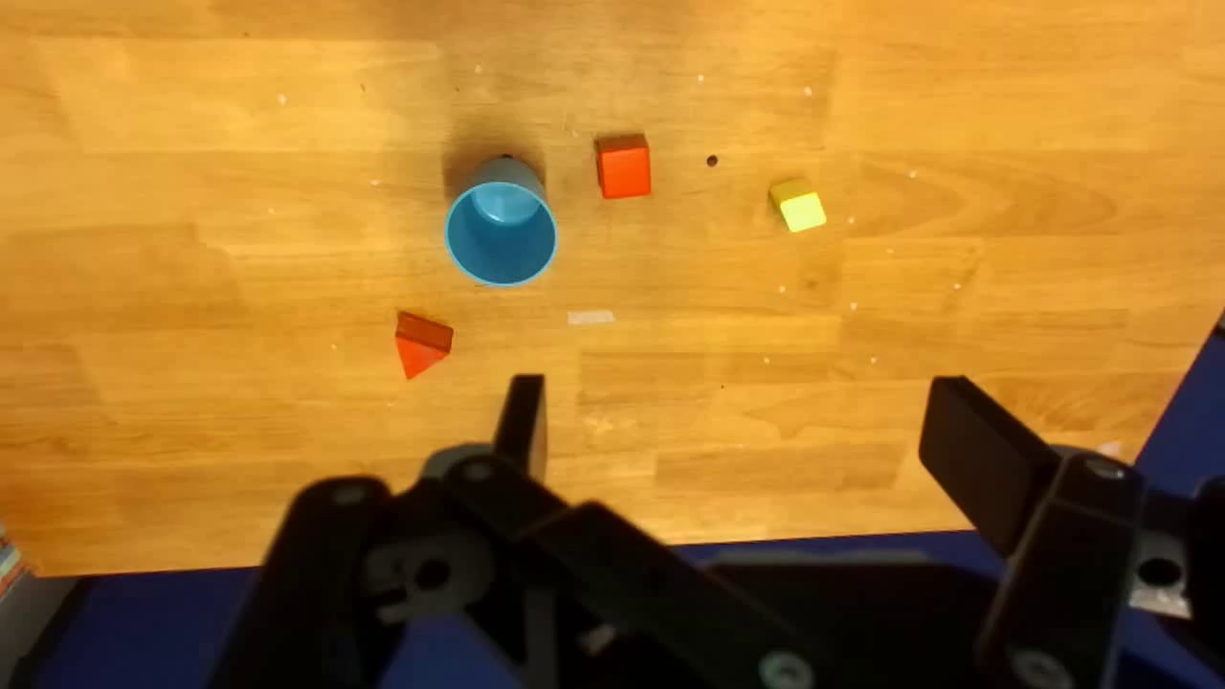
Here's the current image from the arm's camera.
### Sorting the yellow block at pixel (792, 194) and the orange-red block at pixel (423, 336) by pixel row counted from the top, smallest first, which ends up first in the list: the orange-red block at pixel (423, 336) or the yellow block at pixel (792, 194)?
(A) the orange-red block (B) the yellow block
B

### To slide the orange-red block at pixel (423, 336) toward the red block at pixel (623, 164), which way do I push it, left or right, from the camera's view?
(A) left (B) right
B

### Trimming the image upward from its lower edge, which of the orange-red block at pixel (423, 336) or the light-blue cup is the last to be trimmed off?
(A) the orange-red block (B) the light-blue cup
B

### Which would a vertical shutter slit moving right-to-left across the frame expose first, the light-blue cup or the yellow block at pixel (792, 194)?
(A) the yellow block (B) the light-blue cup
A

### Pushing the yellow block at pixel (792, 194) away from the orange-red block at pixel (423, 336): left or right, camera view?
(A) right (B) left
A

